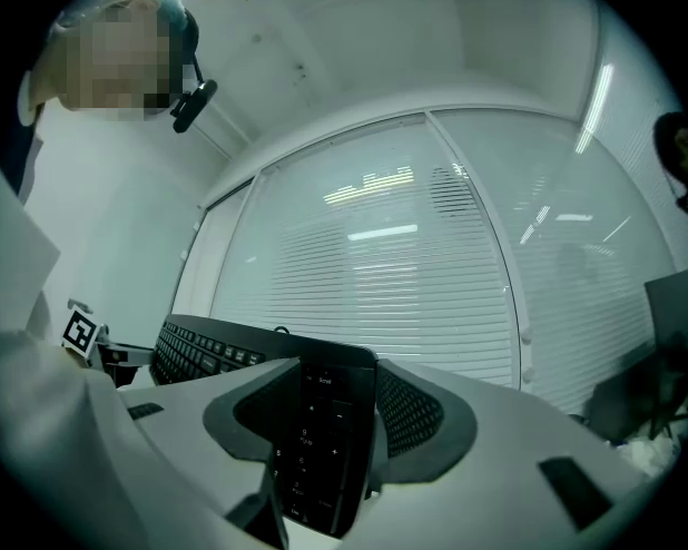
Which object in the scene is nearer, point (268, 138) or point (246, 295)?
point (246, 295)

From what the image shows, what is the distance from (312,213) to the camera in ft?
2.346

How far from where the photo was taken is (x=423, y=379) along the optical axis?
0.234ft

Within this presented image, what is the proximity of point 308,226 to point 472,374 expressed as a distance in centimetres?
73.3

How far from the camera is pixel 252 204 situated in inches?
39.67

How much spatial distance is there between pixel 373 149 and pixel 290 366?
97.4 centimetres

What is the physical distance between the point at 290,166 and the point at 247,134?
5.052 ft

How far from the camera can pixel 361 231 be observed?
0.576m

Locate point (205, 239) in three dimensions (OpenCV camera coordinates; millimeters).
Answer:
(-1306, -336, 1305)

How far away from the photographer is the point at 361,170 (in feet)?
2.328

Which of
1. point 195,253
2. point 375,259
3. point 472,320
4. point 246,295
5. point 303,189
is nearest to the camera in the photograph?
point 472,320

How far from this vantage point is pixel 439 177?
1.753 feet

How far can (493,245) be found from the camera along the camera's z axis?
1.259 ft

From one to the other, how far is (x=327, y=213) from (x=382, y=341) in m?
0.528

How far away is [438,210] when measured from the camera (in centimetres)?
49.0

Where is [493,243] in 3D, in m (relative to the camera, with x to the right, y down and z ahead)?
(0.422, -0.090, 0.385)

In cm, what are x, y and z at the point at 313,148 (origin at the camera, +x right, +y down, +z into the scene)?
(-19.9, -84.3, 96.3)

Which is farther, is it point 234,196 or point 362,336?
point 234,196

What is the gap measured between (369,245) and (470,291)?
0.323 meters

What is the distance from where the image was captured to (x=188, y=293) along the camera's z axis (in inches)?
43.85

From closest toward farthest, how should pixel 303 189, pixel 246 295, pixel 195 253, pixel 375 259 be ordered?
1. pixel 375 259
2. pixel 246 295
3. pixel 303 189
4. pixel 195 253

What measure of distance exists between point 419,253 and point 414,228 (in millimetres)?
89

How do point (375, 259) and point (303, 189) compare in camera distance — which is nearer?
point (375, 259)
